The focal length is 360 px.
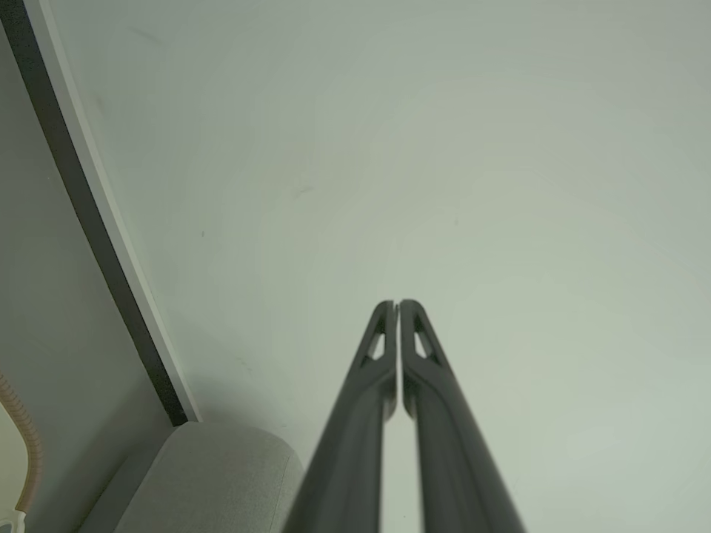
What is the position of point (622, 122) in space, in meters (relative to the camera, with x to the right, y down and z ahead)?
(0.374, -0.204, 0.476)

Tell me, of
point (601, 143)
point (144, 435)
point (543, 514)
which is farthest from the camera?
point (543, 514)

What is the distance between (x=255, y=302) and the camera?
2.224ft

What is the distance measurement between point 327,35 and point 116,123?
330 millimetres

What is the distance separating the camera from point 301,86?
1.645ft

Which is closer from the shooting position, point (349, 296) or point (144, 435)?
point (349, 296)

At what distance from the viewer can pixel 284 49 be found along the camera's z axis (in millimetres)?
483

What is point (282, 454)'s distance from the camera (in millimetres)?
659

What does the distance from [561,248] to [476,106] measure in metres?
0.270

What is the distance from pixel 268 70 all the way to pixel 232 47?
0.050m

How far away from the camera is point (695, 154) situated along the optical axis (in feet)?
1.575

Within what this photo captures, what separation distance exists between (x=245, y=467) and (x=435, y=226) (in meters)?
0.512

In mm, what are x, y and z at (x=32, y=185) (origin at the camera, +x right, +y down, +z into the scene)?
(-456, -114, 540)

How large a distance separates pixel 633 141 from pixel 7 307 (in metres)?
0.891

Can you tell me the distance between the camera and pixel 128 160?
57.5 centimetres

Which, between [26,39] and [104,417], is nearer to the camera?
[26,39]

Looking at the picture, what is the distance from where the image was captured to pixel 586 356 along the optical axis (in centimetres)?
66.8

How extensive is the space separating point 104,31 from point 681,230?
0.888m

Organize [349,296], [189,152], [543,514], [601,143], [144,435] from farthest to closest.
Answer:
1. [543,514]
2. [144,435]
3. [349,296]
4. [189,152]
5. [601,143]

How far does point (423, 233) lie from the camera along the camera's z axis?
0.585 meters

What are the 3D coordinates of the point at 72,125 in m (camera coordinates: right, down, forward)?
(-0.402, -0.201, 0.546)

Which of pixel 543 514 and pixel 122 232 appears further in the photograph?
pixel 543 514

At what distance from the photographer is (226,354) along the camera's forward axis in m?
0.748
